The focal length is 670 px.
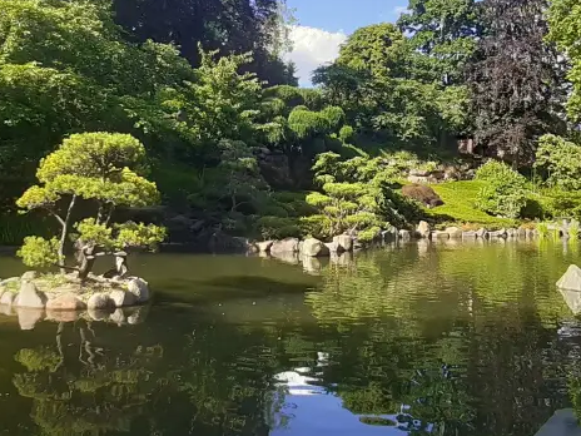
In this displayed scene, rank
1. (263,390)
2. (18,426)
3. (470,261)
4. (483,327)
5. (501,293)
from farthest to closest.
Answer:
(470,261)
(501,293)
(483,327)
(263,390)
(18,426)

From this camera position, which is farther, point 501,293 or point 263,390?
point 501,293

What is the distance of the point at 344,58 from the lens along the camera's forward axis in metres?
31.7

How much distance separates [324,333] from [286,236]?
975 centimetres

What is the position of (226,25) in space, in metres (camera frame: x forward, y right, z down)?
(28.80, -2.82, -8.42)

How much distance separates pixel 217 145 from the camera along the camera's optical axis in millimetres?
20605

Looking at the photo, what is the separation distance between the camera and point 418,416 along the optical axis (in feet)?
19.3

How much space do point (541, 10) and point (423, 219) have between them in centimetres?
1114

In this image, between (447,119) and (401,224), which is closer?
(401,224)

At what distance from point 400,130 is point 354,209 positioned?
9.84 m

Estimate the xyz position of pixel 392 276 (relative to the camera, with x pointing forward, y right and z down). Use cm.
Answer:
(1349, 201, 113)

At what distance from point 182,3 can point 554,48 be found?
1494cm

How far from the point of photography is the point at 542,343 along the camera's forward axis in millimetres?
8054

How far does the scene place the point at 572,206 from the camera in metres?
23.2

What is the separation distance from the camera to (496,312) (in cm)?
988

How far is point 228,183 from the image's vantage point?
1946 cm

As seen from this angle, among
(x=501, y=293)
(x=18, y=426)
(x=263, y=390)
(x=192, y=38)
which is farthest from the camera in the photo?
(x=192, y=38)

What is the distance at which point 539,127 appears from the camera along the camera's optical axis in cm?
2666

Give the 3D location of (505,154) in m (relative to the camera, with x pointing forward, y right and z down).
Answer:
(27.79, 8.83, -2.64)

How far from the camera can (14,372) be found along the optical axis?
655 cm

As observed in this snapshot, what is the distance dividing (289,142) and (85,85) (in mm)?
11569

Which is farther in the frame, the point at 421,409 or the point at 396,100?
the point at 396,100

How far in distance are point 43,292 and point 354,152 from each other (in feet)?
56.9
